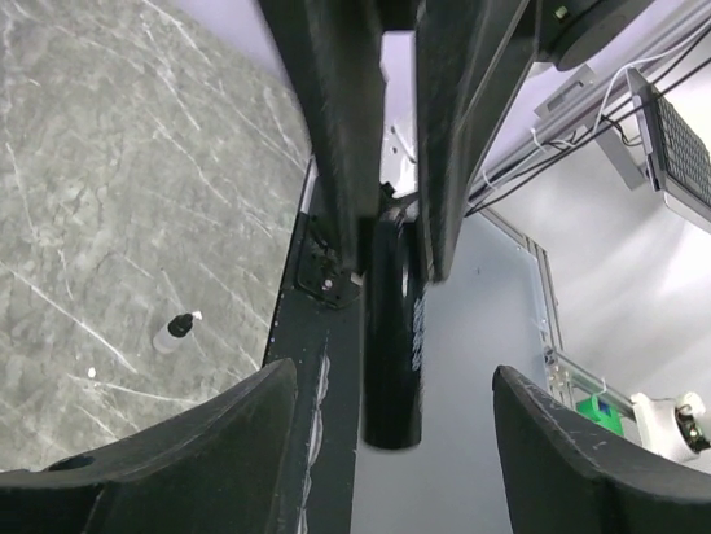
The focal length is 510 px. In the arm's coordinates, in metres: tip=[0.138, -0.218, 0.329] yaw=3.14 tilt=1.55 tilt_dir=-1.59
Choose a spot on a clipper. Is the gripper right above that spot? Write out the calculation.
Clipper: at (391, 351)
Where the gripper would land: (392, 374)
Offset right in the picture ≈ -0.010 m
Offset up in the picture ≈ -0.003 m
Picture right, in the arm's axes = (cos(yaw), sin(yaw)) = (cos(3.14), sin(3.14)) = (-1.000, 0.002)
Picture up, in the arm's axes = (-sin(yaw), cos(yaw)) = (-0.002, -1.000)
Move = offset right × picture right + offset up × picture up = -0.010 × (-1.000, 0.002) + (-0.003) × (-0.002, -1.000) = (0.010, 0.003) m
Target = tip + move = (0.138, -0.218) + (0.010, 0.003) = (0.148, -0.215) m
Distance to move = √(0.010² + 0.003²) = 0.010 m
Lined up (within 0.02 m)? 0.010 < 0.02, so yes
